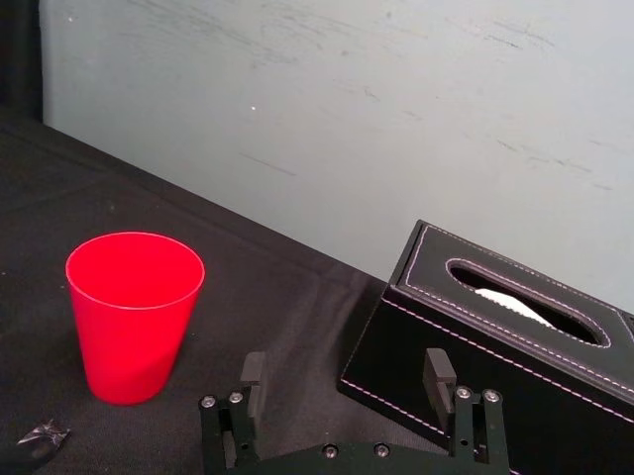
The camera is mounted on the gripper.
Q1. Work out how far the red cup at (135, 282) is from the camera's viewpoint. I need it in inches. A rough figure will do.
A1. 9 inches

Q2. Length of the red cup at (135, 282) (longest side)? I need it in inches. A rough figure will do.
A2. 4 inches

